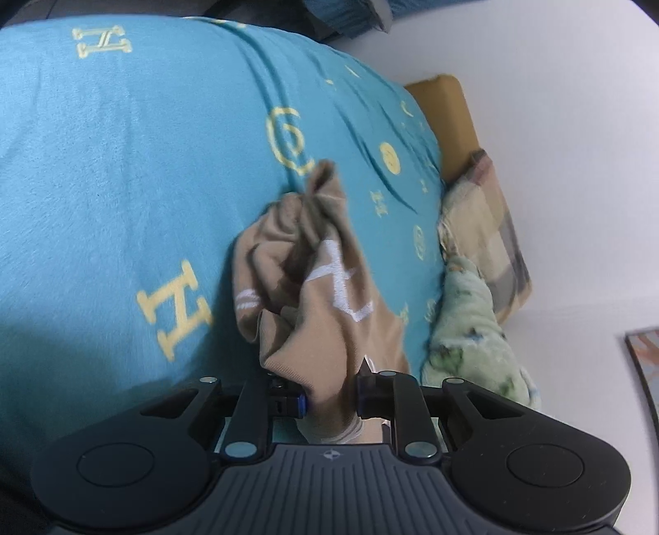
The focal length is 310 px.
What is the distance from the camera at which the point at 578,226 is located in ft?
3.309

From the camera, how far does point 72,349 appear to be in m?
0.107

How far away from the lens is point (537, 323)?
3.911 feet

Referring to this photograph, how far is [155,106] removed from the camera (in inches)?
6.00

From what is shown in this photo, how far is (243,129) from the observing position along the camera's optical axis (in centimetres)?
22.7

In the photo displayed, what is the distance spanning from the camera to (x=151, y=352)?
0.475ft

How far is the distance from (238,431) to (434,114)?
116.9cm

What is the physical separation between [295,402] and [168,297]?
0.106 metres

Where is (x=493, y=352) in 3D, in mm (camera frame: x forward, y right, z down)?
(603, 359, 146)

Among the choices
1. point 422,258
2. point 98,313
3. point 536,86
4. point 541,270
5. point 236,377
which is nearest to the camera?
point 98,313

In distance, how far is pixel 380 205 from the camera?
18.59 inches

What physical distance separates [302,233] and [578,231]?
140.0 centimetres

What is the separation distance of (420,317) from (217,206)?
539mm

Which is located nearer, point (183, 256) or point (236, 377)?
point (183, 256)

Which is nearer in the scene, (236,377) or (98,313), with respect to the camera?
(98,313)

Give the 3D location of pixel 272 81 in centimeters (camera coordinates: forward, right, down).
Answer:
(26.3, -6.1, -21.3)

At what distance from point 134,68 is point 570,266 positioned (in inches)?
62.02

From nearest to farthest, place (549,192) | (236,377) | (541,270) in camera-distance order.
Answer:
1. (236,377)
2. (549,192)
3. (541,270)

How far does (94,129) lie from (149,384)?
0.487ft

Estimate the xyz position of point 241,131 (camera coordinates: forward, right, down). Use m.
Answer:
(0.225, -0.075, -0.129)

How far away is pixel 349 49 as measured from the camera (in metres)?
1.046

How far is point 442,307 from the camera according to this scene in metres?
0.782

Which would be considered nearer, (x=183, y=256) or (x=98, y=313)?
(x=98, y=313)
